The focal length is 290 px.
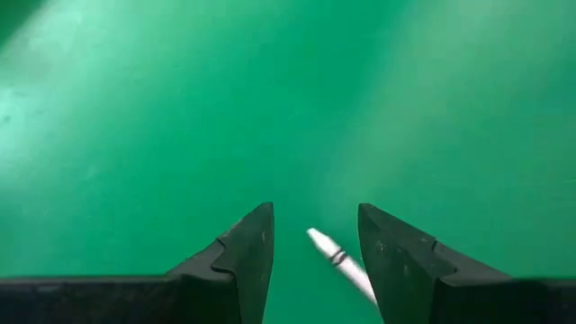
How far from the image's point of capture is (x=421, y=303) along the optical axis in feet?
0.21

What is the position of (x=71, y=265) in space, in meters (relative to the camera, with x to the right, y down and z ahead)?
(-0.141, 0.064, 0.185)

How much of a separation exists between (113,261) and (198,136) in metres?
0.10

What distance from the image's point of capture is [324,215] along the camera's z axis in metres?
0.19

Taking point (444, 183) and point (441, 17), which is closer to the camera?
point (444, 183)

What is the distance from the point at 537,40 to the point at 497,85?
5.0 centimetres

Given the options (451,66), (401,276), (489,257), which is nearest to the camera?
(401,276)

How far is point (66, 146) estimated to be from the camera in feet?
0.66

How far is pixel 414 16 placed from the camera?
0.713 feet

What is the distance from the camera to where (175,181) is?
19.5 cm

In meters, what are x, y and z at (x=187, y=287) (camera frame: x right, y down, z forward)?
(-0.013, 0.015, 0.035)

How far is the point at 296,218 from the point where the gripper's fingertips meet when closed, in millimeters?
82

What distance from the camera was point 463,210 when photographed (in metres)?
0.19

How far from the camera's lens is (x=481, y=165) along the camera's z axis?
19.6cm

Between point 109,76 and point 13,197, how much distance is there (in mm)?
103

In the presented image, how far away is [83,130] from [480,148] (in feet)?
0.90

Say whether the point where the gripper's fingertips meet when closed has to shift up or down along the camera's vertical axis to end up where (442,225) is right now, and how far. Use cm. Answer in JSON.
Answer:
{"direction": "down", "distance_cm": 2.0}

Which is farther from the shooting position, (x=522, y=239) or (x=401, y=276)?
(x=522, y=239)

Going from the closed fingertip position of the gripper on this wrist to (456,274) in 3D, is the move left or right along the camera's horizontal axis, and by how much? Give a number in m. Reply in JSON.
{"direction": "right", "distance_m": 0.023}

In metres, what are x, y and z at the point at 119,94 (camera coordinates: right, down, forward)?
(-0.122, -0.050, 0.207)

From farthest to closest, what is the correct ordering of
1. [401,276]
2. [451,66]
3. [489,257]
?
1. [451,66]
2. [489,257]
3. [401,276]

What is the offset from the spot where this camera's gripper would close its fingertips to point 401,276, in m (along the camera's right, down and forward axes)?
(0.018, 0.009, -0.037)

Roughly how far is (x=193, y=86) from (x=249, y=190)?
0.09 metres

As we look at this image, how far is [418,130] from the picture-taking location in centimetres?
20.1

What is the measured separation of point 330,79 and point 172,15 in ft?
0.42

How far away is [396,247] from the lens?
2.92 inches

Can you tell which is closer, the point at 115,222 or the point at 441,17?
the point at 115,222
